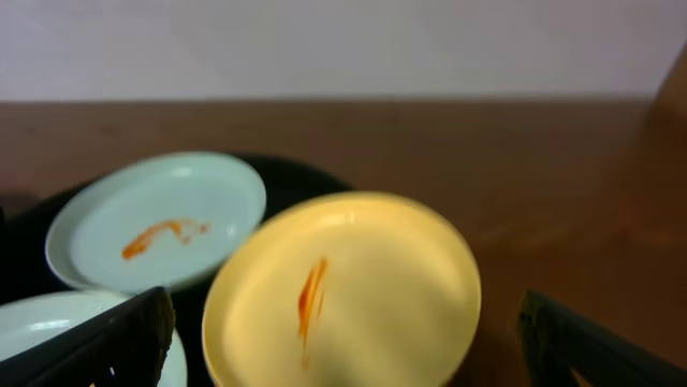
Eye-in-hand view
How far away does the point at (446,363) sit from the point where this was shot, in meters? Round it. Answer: 0.20 metres
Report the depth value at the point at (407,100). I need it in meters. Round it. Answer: 0.58 metres
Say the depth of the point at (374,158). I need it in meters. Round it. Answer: 0.43 metres
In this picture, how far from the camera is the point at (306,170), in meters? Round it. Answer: 0.38 metres
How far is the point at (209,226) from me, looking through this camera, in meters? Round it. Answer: 0.32 metres
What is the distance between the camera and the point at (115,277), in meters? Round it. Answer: 0.27 metres
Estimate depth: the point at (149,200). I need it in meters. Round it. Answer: 0.35 metres
